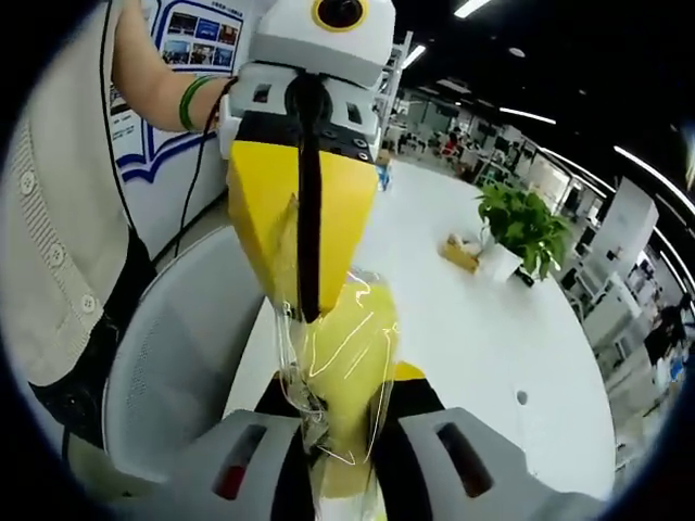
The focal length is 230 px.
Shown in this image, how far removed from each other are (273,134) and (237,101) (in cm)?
3.1

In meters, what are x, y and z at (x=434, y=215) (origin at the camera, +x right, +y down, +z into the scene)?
(0.382, -0.185, 0.961)

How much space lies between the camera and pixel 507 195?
559 millimetres

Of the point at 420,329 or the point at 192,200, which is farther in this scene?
the point at 192,200

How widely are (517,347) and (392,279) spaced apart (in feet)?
1.33

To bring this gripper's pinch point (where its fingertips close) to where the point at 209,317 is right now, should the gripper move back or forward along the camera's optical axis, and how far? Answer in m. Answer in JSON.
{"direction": "forward", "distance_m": 0.194}

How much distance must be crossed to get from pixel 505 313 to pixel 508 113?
5.93 meters

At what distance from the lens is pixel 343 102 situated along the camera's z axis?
0.10 m

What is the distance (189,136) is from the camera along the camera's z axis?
126.8 cm

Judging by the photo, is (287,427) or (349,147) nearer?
(287,427)

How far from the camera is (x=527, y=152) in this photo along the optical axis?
399.6 cm

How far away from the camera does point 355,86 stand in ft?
0.36

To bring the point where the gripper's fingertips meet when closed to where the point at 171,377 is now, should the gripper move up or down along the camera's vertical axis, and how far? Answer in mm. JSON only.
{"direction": "down", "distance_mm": 125}

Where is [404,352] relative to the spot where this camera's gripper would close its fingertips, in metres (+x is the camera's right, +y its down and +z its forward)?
(0.097, 0.132, 0.286)

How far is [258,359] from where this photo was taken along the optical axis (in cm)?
34.5

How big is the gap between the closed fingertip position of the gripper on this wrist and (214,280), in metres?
0.32

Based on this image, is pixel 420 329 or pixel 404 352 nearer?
pixel 404 352

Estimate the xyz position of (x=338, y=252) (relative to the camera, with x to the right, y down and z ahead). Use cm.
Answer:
(-0.3, -0.1, 5.9)

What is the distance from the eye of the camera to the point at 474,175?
4.75 metres

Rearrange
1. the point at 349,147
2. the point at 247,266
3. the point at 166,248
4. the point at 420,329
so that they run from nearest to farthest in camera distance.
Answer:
the point at 349,147
the point at 247,266
the point at 420,329
the point at 166,248

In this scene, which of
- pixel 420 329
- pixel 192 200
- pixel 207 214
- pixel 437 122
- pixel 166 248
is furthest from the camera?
pixel 437 122

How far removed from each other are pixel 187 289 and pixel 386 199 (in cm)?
85.8

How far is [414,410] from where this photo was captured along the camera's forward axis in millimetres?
60

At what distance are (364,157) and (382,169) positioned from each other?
1166 millimetres

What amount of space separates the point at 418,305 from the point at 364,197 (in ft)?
1.62

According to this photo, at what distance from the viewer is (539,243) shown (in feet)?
1.65

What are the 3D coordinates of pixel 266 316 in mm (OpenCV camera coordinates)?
(-161, 116, 417)
